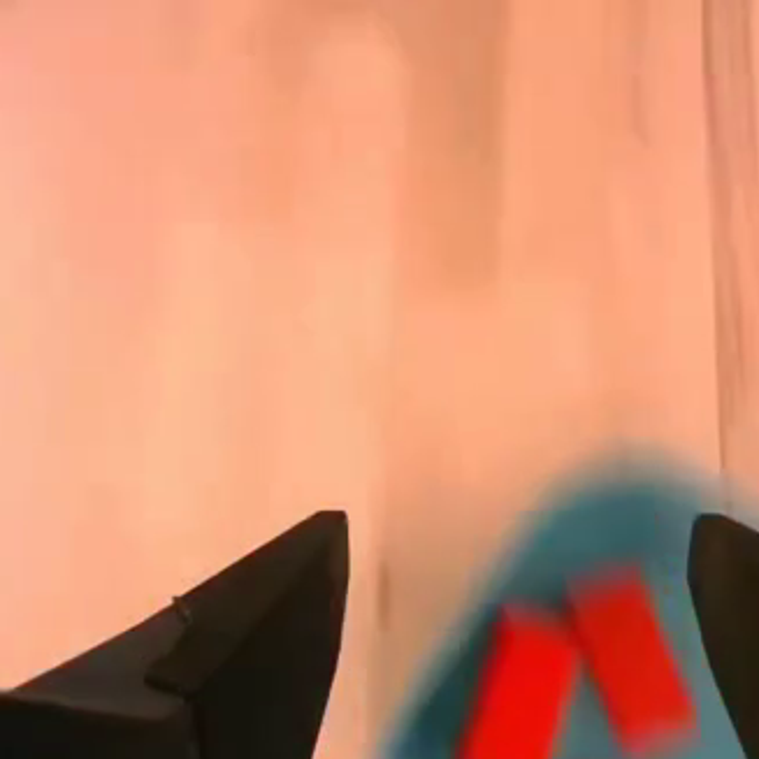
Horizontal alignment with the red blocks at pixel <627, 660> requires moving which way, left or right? Right
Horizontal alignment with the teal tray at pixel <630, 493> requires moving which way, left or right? Right
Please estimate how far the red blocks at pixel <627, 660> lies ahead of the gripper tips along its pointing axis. ~15.2 cm
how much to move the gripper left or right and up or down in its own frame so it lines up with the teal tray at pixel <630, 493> Right by 6.4 cm, down by 7.7 cm
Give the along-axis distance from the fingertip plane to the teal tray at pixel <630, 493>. ~18.6 cm
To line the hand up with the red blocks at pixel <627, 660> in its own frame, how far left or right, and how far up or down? Right by 6.1 cm, down by 13.4 cm
